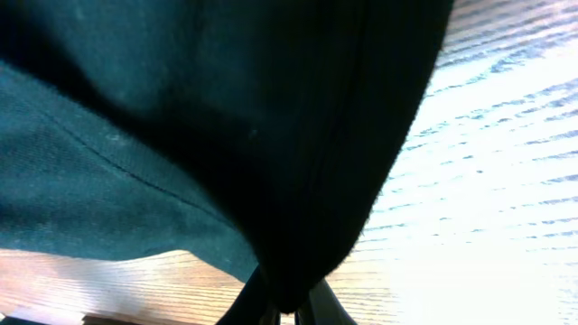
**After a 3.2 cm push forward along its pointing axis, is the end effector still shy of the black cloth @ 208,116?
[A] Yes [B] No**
[A]

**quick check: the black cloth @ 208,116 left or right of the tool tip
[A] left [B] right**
[A]

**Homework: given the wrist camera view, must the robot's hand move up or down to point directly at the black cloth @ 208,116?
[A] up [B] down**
[A]

